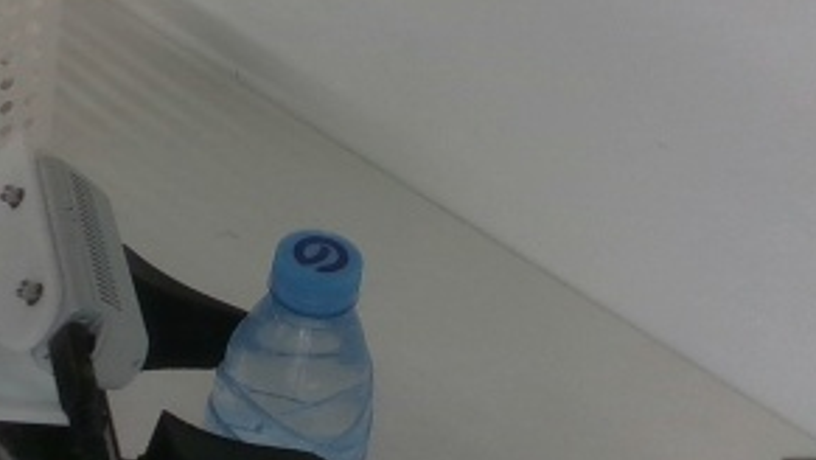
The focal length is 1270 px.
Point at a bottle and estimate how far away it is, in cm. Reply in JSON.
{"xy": [293, 377], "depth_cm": 43.7}
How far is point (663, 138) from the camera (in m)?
0.63
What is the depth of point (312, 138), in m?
0.81
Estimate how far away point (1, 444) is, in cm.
37.4
